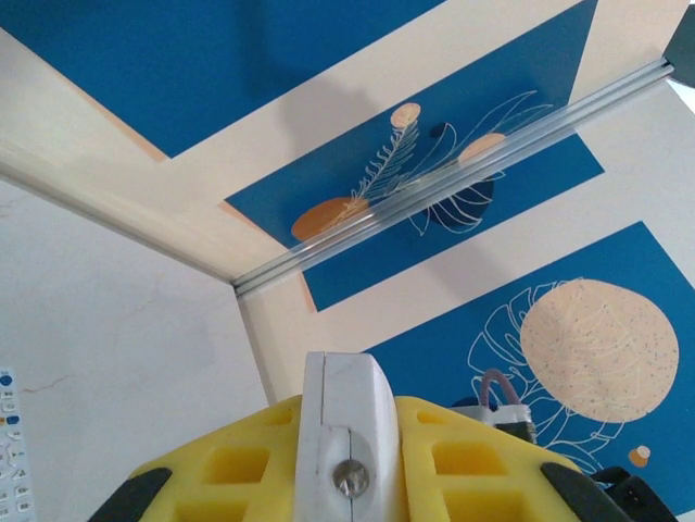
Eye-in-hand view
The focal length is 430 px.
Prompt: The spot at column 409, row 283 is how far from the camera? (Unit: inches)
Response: ~33.0 inches.

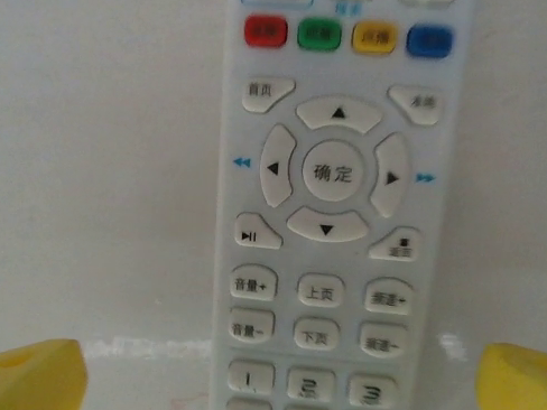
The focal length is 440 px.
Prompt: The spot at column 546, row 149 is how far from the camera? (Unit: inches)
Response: ~4.1 inches.

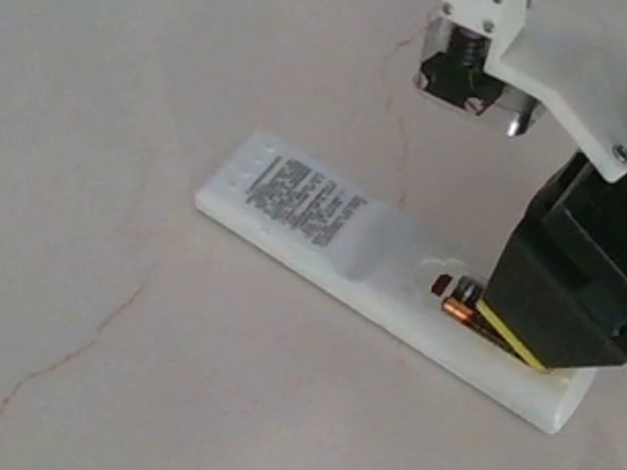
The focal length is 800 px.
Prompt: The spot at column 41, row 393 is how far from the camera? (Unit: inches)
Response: ~12.2 inches.

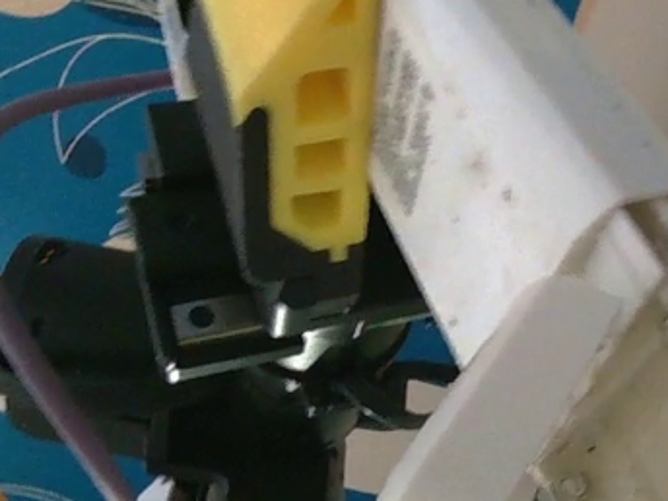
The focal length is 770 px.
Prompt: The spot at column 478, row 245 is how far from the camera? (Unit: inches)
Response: ~4.4 inches.

